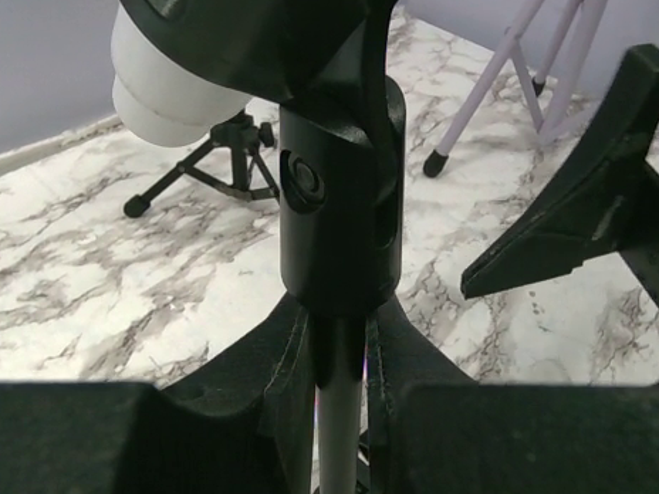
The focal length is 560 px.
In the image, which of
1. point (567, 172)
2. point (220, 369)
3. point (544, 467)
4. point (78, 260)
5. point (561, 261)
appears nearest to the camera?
point (544, 467)

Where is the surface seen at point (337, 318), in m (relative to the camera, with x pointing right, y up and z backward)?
(0.002, -0.014, -0.109)

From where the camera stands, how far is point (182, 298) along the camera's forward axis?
438mm

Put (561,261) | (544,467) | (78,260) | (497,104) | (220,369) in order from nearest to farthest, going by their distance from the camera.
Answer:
1. (544,467)
2. (220,369)
3. (561,261)
4. (78,260)
5. (497,104)

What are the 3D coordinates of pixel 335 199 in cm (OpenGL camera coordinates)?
(0.1, 0.8, -9.2)

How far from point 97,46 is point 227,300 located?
32.1cm

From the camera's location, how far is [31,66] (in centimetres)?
53.8

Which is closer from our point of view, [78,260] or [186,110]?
[186,110]

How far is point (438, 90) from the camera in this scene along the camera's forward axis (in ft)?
2.253

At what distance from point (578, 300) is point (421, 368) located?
1.365ft

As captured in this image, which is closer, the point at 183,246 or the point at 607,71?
the point at 183,246

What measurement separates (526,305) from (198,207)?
0.298 m

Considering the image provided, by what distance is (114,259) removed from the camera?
18.28 inches

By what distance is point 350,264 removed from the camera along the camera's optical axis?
0.330ft

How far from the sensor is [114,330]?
1.365 ft

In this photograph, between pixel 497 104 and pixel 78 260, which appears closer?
pixel 78 260

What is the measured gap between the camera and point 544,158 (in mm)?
594

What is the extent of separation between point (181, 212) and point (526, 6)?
0.352 meters

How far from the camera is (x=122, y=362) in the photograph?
0.397m

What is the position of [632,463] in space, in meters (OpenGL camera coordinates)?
(0.017, -0.012, -0.031)

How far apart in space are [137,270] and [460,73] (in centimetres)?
49.0

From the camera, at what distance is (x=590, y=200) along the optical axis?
0.721 feet

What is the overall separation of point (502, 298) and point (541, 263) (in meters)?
0.218
